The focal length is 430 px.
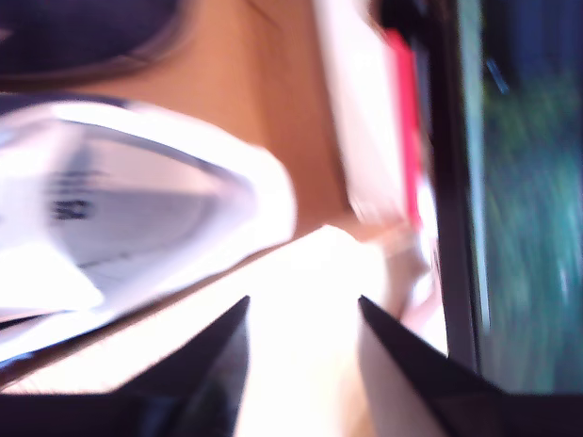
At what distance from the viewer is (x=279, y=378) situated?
12.41 inches

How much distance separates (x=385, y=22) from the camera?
0.188 metres

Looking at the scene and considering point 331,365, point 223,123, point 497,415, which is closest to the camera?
point 497,415

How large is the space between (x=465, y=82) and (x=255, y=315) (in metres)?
0.194

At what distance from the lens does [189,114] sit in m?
0.249

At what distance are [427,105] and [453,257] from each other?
3.33 inches

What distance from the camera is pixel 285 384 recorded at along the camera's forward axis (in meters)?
0.320

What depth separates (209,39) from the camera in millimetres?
253

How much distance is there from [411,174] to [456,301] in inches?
3.56

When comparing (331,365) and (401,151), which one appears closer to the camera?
(401,151)

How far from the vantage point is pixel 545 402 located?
56 millimetres

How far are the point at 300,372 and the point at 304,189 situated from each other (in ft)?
0.458

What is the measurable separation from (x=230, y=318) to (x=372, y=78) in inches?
5.02

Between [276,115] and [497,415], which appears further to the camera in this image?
[276,115]

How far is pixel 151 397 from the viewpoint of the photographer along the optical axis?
64mm

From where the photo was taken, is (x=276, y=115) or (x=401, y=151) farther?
(x=276, y=115)

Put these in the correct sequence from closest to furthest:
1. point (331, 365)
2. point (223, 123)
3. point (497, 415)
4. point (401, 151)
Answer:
point (497, 415) < point (401, 151) < point (223, 123) < point (331, 365)

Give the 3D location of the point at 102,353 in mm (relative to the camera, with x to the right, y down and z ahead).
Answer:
(-101, 73, 233)

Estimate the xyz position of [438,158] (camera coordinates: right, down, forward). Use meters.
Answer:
(0.076, -0.031, 0.222)

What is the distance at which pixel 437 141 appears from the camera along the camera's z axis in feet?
0.719

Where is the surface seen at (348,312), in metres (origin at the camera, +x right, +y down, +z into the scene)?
(0.048, 0.079, 0.359)

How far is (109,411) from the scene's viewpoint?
2.17 inches

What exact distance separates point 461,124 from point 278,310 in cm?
17.7
